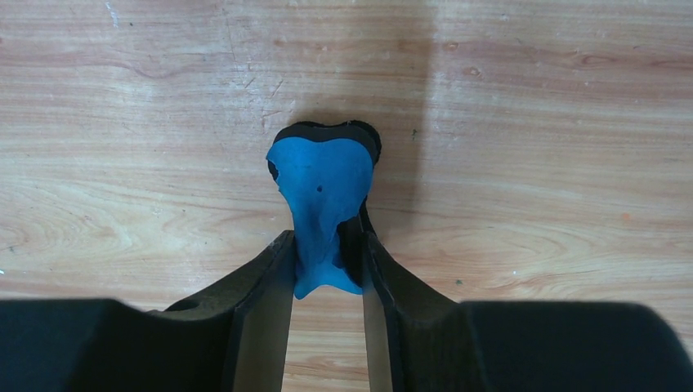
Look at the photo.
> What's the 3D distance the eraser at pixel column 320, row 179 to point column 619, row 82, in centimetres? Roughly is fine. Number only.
10
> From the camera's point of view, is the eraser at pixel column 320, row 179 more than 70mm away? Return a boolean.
True
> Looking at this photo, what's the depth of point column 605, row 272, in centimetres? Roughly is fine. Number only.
16
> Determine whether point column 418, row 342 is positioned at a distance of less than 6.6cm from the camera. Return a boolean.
True
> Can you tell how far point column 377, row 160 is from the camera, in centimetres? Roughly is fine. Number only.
14
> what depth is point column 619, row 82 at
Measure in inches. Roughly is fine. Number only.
5
